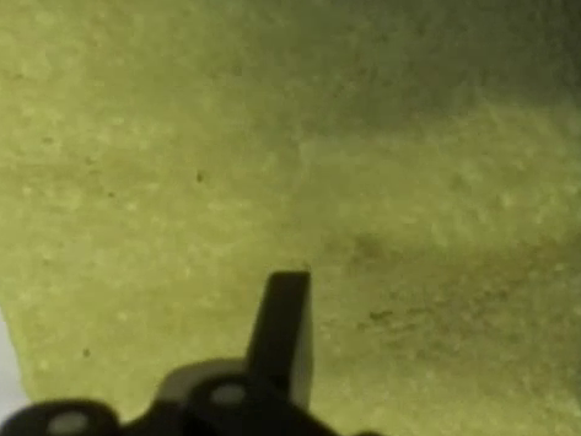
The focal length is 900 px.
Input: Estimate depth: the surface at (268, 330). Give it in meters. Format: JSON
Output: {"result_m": 0.136}
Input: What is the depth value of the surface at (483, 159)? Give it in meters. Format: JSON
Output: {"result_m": 0.167}
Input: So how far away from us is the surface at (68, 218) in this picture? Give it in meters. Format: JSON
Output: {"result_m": 0.200}
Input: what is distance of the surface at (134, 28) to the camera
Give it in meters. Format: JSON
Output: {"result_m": 0.173}
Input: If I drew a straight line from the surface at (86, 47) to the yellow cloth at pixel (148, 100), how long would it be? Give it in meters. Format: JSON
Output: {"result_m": 0.015}
